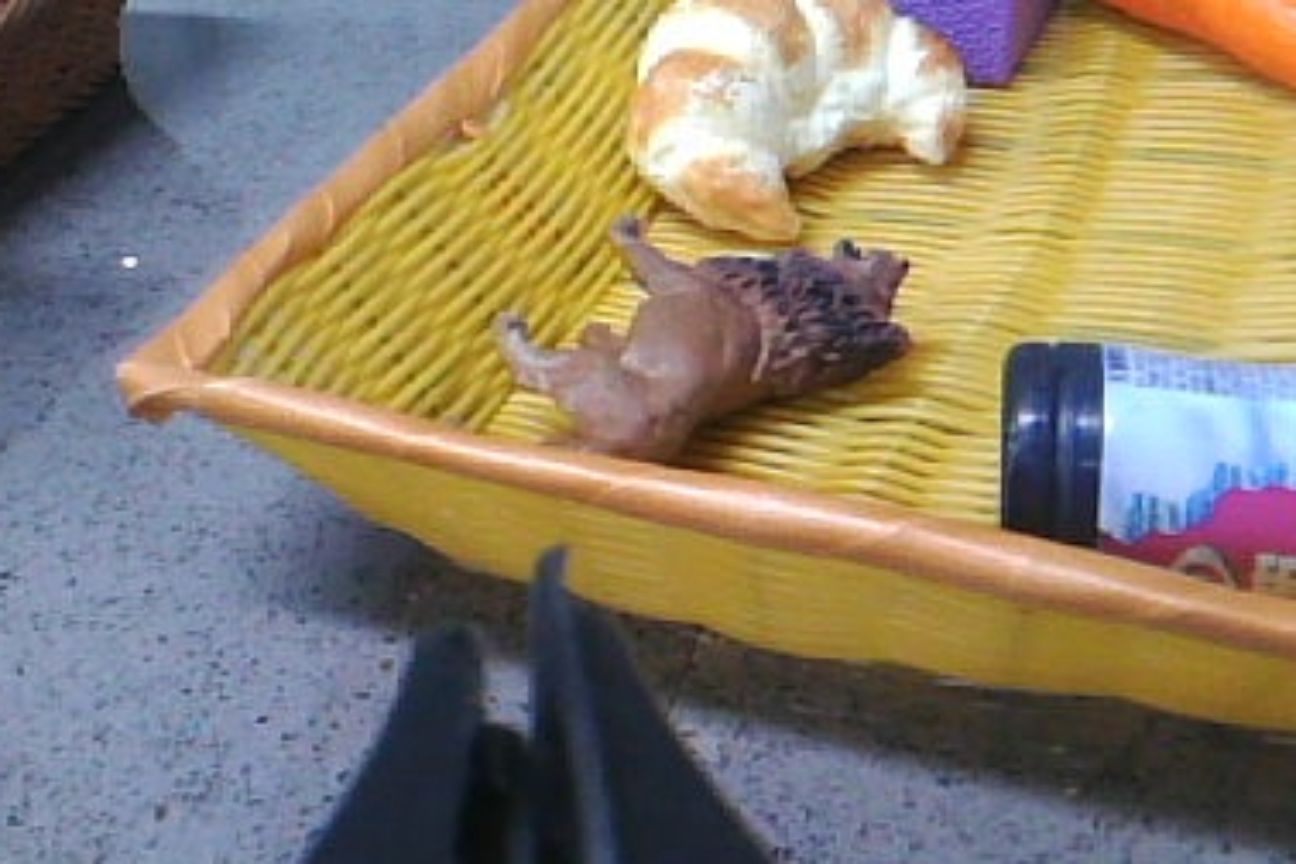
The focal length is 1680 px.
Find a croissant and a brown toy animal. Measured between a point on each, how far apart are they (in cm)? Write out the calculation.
Croissant: pixel (776, 97), depth ≈ 47.0 cm
Brown toy animal: pixel (711, 337), depth ≈ 38.0 cm
Difference across the image ≈ 7.1 cm
Depth difference = 47.0 - 38.0 = 9.0 cm
Straight-line distance = sqrt(difference across the image^2 + depth difference^2) = sqrt(7.1^2 + 9.0^2) = 11.5 cm
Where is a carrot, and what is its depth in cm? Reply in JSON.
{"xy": [1253, 18], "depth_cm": 48.7}
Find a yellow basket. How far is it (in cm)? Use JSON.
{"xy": [433, 430], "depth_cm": 31.2}
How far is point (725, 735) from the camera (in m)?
0.330
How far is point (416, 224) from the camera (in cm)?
42.0
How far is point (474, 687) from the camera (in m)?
0.102
